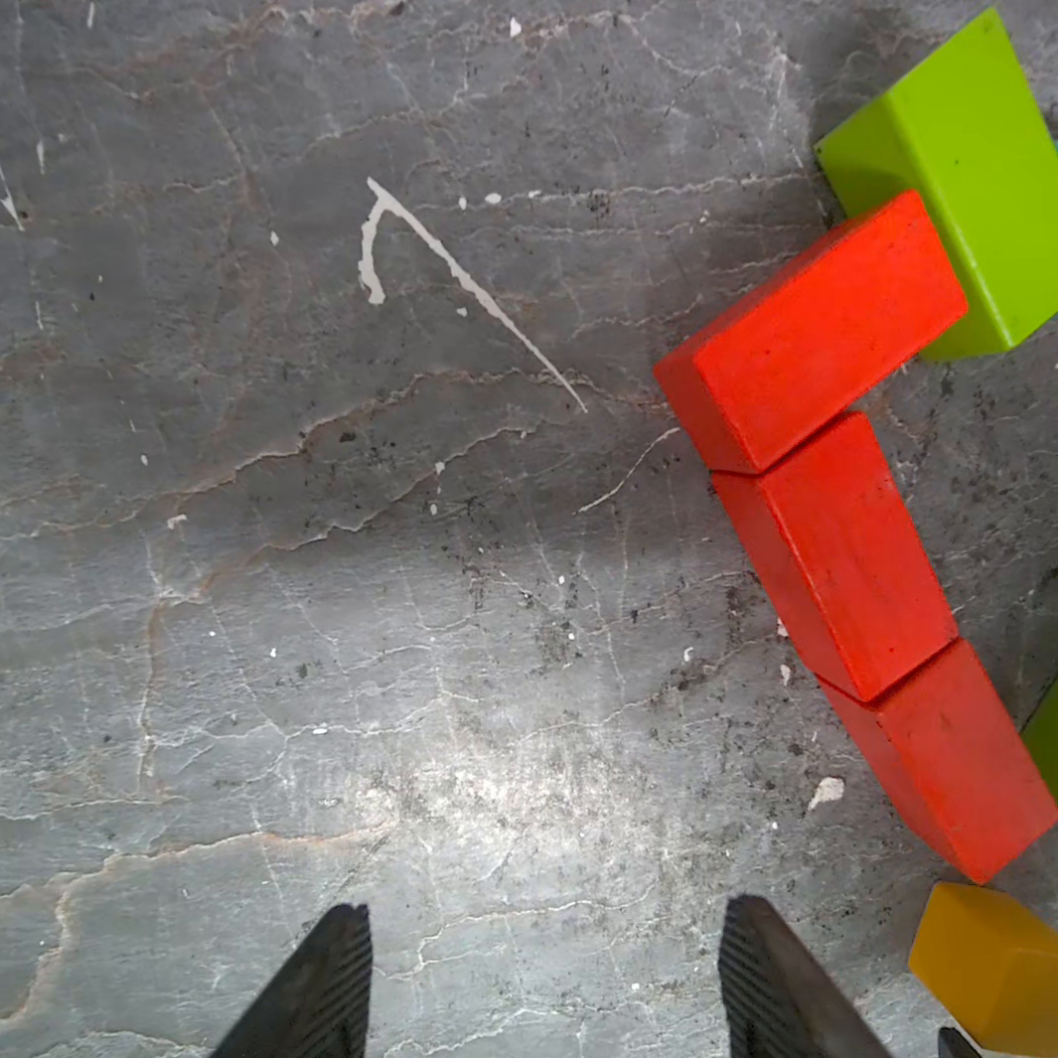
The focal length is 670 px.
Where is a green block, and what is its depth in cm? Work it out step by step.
Position in the image: (949, 138)
Endpoints: (902, 78), (1037, 328)
Apparent size = √((1037 - 902)² + (328 - 78)²) = 284 px
Actual size ≈ 5.9 cm
Distance = focal length × actual size / apparent size = 670 × 5.9 / 284 = 13.9 cm
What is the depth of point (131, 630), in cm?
16.0
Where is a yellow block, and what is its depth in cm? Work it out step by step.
Position in the image: (995, 962)
Endpoints: (974, 1040), (1023, 906)
Apparent size = √((1023 - 974)² + (1040 - 906)²) = 143 px
Actual size ≈ 3.9 cm
Distance = focal length × actual size / apparent size = 670 × 3.9 / 143 = 18.3 cm
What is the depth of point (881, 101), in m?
0.14
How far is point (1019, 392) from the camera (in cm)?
18.7
